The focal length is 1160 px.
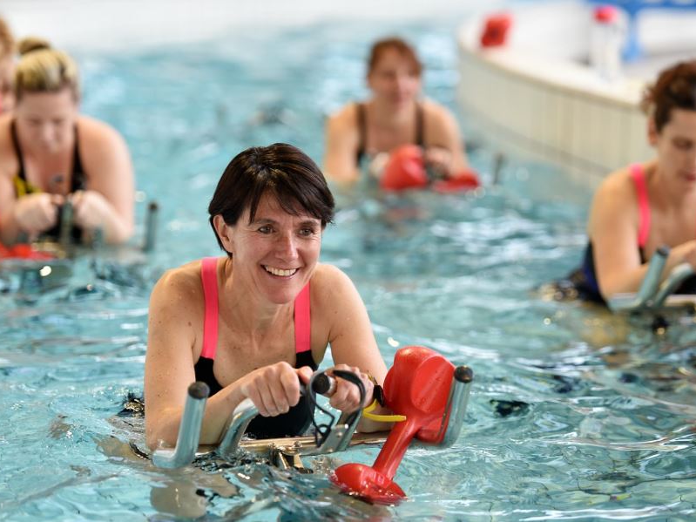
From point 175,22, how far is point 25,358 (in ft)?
34.0

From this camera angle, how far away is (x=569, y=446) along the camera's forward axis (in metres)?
3.16

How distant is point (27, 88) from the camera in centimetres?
466

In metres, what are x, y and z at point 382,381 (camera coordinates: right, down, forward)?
(0.08, 0.29, 2.80)

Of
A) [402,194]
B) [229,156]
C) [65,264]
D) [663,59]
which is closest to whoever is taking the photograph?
[65,264]

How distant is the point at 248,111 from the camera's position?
9376 mm

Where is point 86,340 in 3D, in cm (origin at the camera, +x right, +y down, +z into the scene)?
(-91, 28, 407)

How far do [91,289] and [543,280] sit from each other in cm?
195

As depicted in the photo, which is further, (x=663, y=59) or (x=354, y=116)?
(x=663, y=59)

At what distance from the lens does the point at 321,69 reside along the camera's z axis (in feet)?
38.2

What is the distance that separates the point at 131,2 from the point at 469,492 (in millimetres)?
11685

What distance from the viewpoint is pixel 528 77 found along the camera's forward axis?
7.56 meters

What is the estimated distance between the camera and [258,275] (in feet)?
8.72

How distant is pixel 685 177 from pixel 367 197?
2514 millimetres

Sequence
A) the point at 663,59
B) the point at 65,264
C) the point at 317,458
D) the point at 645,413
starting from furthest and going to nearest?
the point at 663,59, the point at 65,264, the point at 645,413, the point at 317,458

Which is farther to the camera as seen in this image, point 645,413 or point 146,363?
point 645,413

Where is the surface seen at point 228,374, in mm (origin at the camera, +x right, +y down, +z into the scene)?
(-296, 281, 2889)

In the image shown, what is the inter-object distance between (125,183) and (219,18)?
9.38m

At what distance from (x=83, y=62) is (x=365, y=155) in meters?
5.75

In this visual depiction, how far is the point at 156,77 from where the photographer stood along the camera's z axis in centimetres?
1080

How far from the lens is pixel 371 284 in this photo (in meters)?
4.97

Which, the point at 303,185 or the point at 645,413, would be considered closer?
the point at 303,185

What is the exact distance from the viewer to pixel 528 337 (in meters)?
4.27
